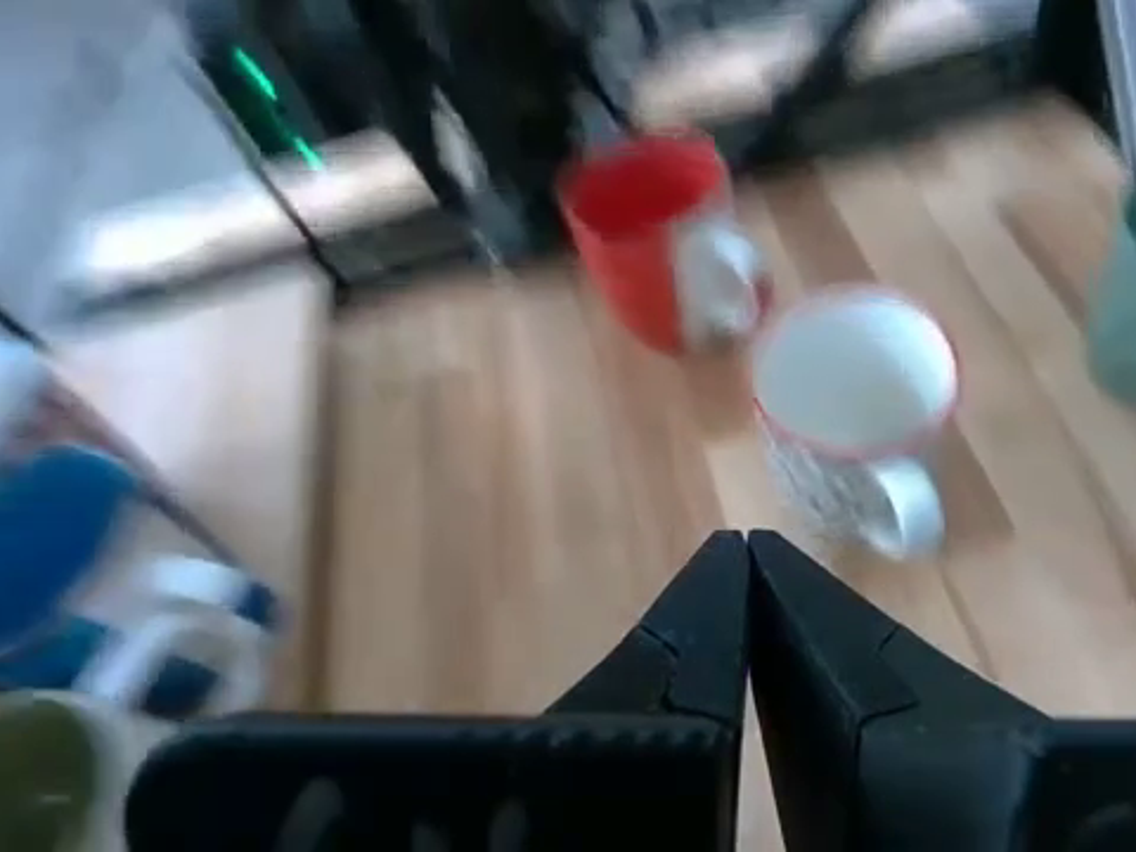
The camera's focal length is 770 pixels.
In the real world, how wide is the red mug near (673, 263)? Report lengths in cm. Format: JSON

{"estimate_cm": 8.1}

Report the longest visible dimension of the red mug near (673, 263). Report lengths in cm. Format: JSON

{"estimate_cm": 12.2}

Out of the patterned mug near (853, 358) and the red mug near (673, 263), which one is the farther away? Format: JSON

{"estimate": "red mug"}

I'd like to know the distance between the patterned mug near (853, 358) and the red mug near (673, 263). Report lengths in cm. Format: JSON

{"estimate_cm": 11.1}

